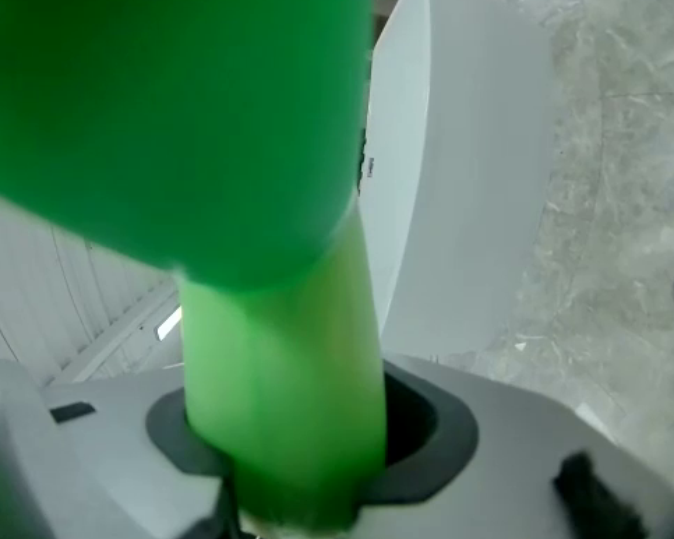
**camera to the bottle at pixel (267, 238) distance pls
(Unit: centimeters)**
5.5

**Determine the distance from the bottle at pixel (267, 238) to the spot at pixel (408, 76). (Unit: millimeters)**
846

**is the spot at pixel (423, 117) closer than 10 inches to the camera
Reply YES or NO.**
NO.

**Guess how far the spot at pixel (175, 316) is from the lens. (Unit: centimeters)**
235.6

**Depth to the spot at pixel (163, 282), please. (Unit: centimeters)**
249.5

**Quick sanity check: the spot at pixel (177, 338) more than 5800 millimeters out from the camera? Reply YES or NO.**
NO.

